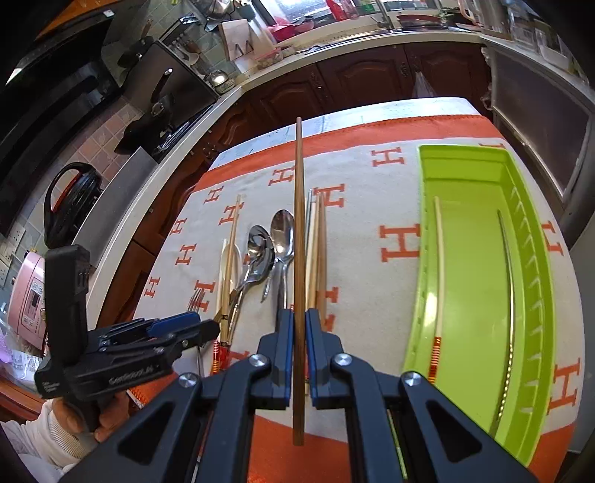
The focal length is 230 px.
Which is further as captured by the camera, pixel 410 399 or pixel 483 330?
pixel 483 330

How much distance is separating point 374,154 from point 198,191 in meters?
0.407

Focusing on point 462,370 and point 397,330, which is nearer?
point 462,370

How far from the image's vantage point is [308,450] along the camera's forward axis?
14.0 cm

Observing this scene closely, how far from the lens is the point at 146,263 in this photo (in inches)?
18.91

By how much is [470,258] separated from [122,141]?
99.2 cm

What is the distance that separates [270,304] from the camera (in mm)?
241

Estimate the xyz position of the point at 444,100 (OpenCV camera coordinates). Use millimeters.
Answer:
(303, -322, 312)

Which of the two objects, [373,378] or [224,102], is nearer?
[373,378]

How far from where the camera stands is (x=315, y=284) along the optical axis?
22.5cm

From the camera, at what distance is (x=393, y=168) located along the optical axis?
0.265 metres

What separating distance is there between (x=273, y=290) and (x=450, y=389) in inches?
7.95

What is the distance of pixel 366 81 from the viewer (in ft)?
2.255

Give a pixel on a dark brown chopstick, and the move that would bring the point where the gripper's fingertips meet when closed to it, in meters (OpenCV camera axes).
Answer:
[298, 230], offset (-0.001, -0.052, 0.010)

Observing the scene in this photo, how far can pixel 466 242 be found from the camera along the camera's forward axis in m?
0.174

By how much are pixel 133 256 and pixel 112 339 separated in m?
0.373

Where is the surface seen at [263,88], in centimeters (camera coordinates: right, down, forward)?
(-15.4, -73.6, 79.3)

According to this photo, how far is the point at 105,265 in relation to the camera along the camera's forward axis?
0.363 meters
